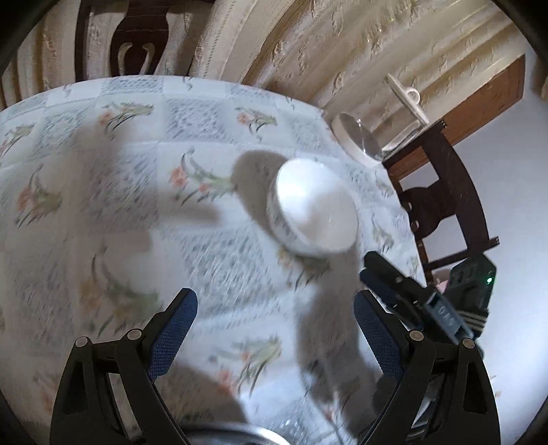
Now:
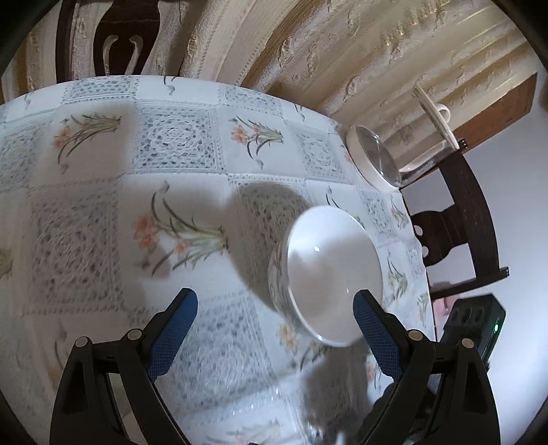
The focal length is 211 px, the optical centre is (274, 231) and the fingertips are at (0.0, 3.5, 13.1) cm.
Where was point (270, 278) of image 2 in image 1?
[268, 212]
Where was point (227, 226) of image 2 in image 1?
[236, 177]
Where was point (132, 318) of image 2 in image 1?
[164, 235]
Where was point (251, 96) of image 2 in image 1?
[251, 91]
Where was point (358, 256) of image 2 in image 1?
[337, 202]
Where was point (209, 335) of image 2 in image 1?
[221, 250]
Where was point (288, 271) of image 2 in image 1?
[280, 201]
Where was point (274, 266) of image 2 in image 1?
[270, 201]
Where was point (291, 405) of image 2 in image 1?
[288, 322]
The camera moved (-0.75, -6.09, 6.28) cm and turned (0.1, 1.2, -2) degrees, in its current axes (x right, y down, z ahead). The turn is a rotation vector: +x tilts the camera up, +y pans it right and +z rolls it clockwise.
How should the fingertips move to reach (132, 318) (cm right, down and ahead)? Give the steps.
Same point in image 1: (164, 235)
Lens distortion: too large to triangulate
Depth ≈ 11.3 cm
Right of the camera ≈ -9.8 cm
Down from the camera ≈ 6.0 cm
Offset = (right, down, depth) - fingertips = (-9.8, 6.0, 11.3) - (0.0, 3.5, 13.1) = (-9.8, 2.5, -1.8) cm
Between the fingers? no
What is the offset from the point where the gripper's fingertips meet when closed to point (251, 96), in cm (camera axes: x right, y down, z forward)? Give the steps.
Same point in image 1: (251, 91)
Lens distortion: too large to triangulate
Depth ≈ 24.6 cm
Right of the camera ≈ -3.2 cm
Down from the camera ≈ -18.7 cm
Offset = (right, down, depth) - fingertips = (-3.2, -18.7, 24.6) - (0.0, 3.5, 13.1) = (-3.2, -22.2, 11.5) cm
Between the fingers? no
